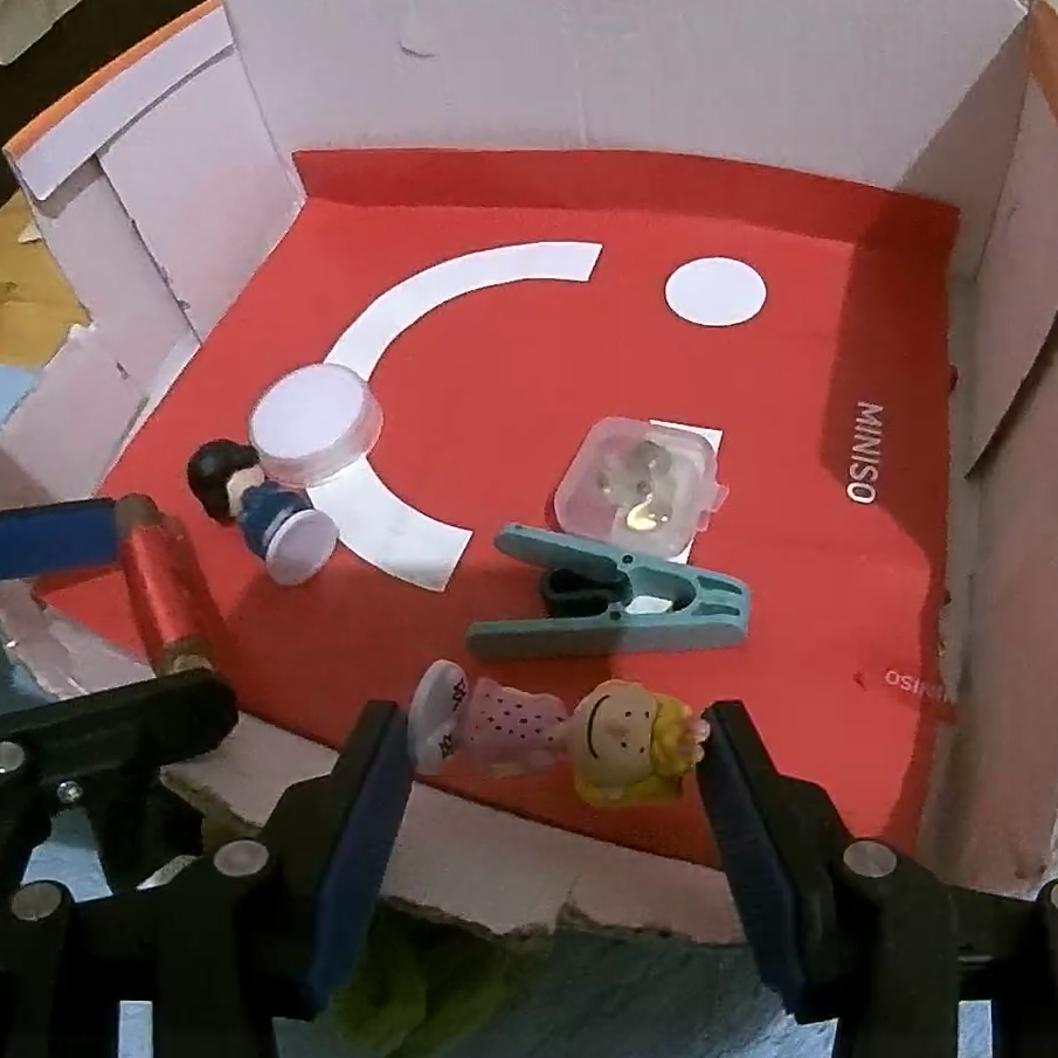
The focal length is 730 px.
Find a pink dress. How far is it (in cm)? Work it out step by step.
Location: (506, 731)
Edge pixels: (460, 714), (560, 742)
Size in pixels = sqrt((560 - 460)^2 + (742 - 714)^2) = 104 px
Real size: about 1.8 cm
Distance from the camera = focal length * real size / size in pixels = 730 * 1.8 / 104 = 12.6 cm
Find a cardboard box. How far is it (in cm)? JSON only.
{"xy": [811, 61], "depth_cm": 17.1}
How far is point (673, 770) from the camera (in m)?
0.111
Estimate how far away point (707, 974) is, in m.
0.128
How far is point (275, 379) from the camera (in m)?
0.228
